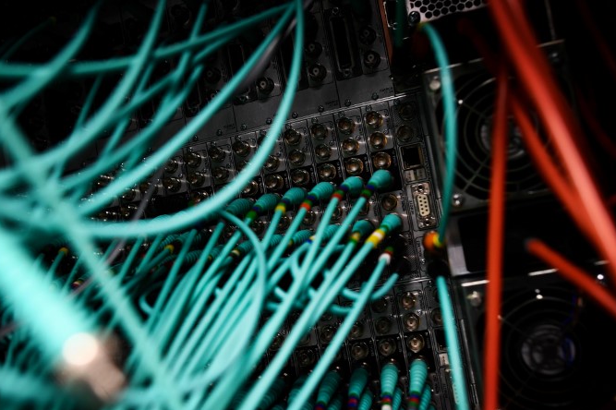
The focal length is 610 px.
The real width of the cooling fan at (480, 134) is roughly 9.4 centimetres.
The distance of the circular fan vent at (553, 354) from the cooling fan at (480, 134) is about 15.1 centimetres.
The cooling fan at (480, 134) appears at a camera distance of 40.2 centimetres.
